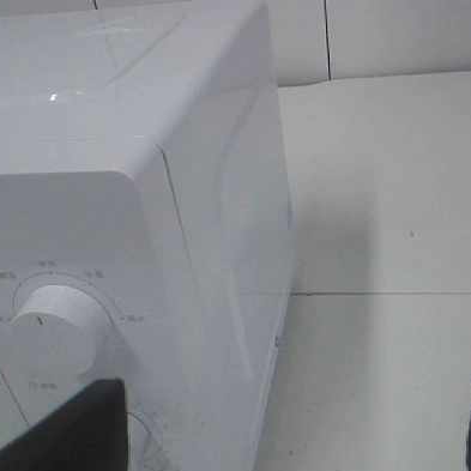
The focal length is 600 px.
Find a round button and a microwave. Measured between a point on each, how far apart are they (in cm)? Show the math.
Round button: pixel (61, 326), depth: about 24.2 cm
Microwave: pixel (103, 215), depth: about 23.0 cm
Gap in the image plane: about 4.8 cm
Depth gap = 24.2 - 23.0 = 1.2 cm
Distance = sqrt(gap in the image plane^2 + depth gap^2) = sqrt(4.8^2 + 1.2^2) = 4.9 cm
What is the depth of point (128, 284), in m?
0.25
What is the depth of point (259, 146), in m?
0.43
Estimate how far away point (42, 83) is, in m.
0.31
